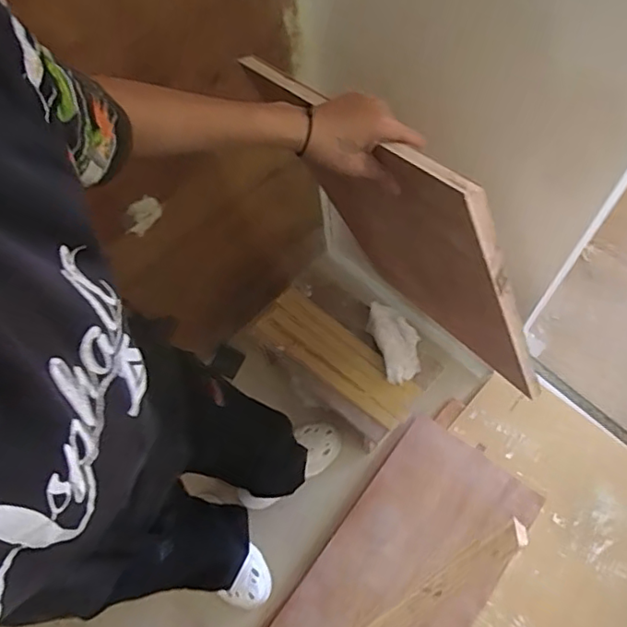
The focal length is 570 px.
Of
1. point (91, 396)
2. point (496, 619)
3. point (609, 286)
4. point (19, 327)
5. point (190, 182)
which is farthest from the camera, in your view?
point (609, 286)

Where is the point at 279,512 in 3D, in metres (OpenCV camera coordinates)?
(-0.079, 0.464, 1.326)

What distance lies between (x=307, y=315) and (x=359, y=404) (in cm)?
24.8

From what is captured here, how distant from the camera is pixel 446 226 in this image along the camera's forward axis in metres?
0.572

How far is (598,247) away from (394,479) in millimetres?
826

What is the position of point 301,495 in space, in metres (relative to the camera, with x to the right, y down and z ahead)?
(-0.029, 0.427, 1.332)

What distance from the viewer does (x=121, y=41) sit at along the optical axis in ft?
2.422

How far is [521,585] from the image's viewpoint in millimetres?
1216

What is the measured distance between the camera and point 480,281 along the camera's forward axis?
62.1cm

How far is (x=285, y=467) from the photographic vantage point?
123.2 centimetres

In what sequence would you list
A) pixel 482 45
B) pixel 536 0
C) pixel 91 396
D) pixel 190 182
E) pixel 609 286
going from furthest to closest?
pixel 609 286, pixel 190 182, pixel 482 45, pixel 536 0, pixel 91 396

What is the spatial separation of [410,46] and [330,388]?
2.300 ft

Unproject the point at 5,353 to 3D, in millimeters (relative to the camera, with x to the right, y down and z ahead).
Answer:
(-142, 19, 263)

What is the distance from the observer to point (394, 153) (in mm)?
528

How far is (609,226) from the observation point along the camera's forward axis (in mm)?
1536

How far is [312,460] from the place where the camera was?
1311 mm

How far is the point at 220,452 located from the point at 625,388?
3.244 feet

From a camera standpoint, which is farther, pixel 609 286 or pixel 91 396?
pixel 609 286

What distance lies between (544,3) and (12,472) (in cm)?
86.4

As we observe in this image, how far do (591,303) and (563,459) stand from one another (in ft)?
1.382

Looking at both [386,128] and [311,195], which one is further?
[311,195]

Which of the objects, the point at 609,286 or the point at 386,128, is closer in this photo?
the point at 386,128

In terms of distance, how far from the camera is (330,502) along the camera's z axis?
131.4cm
